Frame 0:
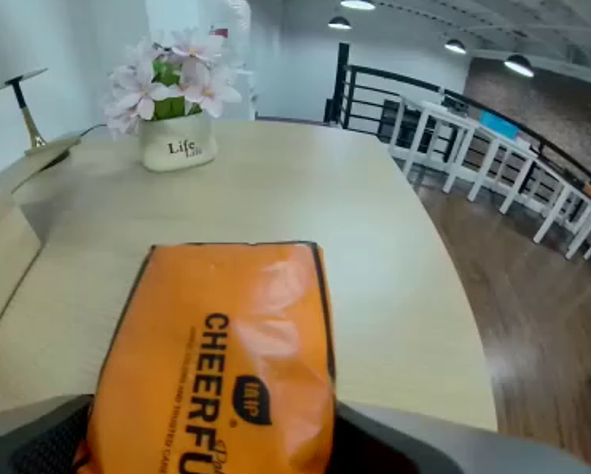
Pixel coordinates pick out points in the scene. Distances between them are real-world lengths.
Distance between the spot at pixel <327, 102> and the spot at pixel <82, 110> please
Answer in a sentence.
It comes to 485.4 cm.
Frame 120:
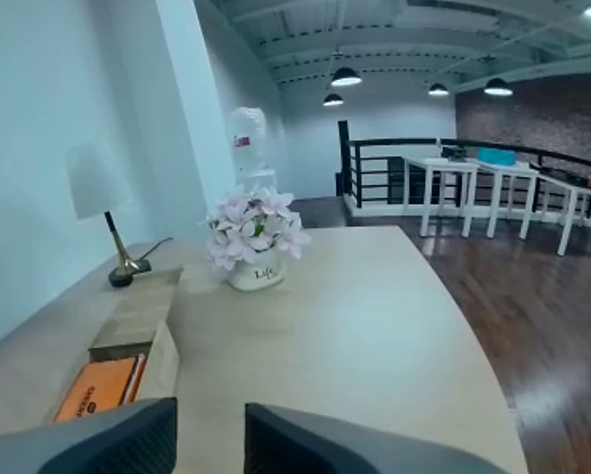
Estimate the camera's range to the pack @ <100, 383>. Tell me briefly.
Around 16.2 cm.
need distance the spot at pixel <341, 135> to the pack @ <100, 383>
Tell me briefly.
Best guess: 434.3 cm.
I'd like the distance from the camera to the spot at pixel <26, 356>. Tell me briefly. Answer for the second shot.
Approximately 25.0 cm.
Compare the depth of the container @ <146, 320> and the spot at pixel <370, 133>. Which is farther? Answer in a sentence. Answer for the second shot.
I'd go with the spot at pixel <370, 133>.
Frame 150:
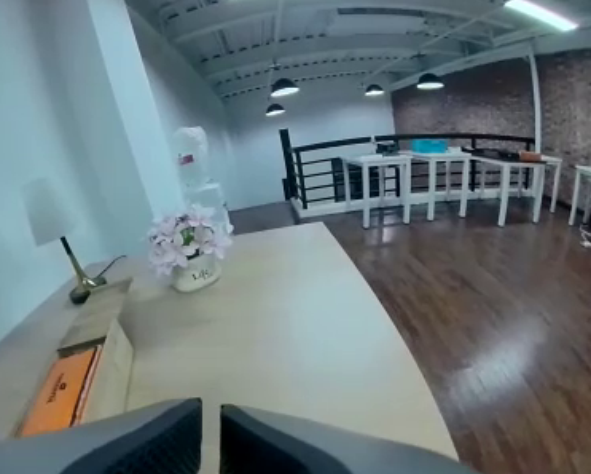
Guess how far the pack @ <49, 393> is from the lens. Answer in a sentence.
The camera is 14.5 cm from the pack @ <49, 393>.
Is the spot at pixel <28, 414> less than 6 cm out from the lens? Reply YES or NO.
NO
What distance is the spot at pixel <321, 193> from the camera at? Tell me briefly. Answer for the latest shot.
Approximately 430.9 cm.
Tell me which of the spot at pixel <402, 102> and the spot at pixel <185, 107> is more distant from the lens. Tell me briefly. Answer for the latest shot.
the spot at pixel <402, 102>
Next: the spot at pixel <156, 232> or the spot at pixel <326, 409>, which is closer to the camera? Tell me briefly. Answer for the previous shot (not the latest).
Going with the spot at pixel <326, 409>.
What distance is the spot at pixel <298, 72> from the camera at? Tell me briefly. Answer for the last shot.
Approximately 502.7 cm.
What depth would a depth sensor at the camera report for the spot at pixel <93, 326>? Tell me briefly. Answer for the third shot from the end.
About 12.0 cm.
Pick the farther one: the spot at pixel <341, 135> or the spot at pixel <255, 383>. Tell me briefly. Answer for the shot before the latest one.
The spot at pixel <341, 135>, I'd say.
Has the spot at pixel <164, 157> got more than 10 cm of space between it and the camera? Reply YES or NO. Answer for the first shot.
YES
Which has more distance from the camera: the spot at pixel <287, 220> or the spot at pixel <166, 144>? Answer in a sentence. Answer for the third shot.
The spot at pixel <287, 220> is further.
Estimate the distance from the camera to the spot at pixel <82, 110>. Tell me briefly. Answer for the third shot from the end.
66.8 cm or so.
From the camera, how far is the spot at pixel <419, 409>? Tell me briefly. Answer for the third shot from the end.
Close to 12.4 cm.
